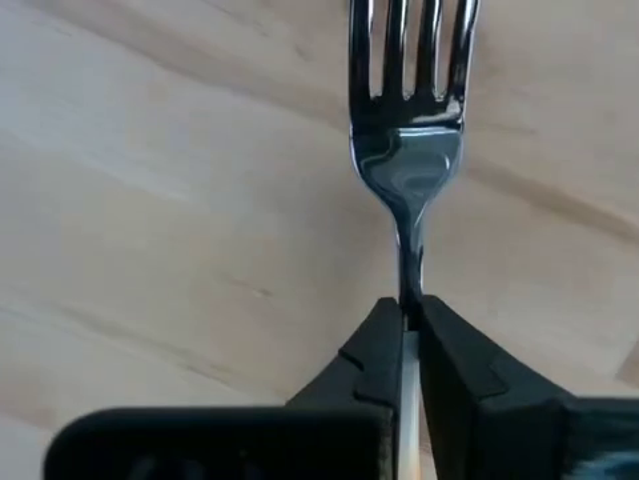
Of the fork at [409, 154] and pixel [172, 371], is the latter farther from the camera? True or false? true
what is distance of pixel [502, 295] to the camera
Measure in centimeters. 12.4 cm
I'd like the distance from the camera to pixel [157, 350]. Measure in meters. 0.141 m
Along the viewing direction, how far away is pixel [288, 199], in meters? 0.125 m
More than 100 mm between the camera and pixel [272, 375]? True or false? true
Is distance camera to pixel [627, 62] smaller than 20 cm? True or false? true
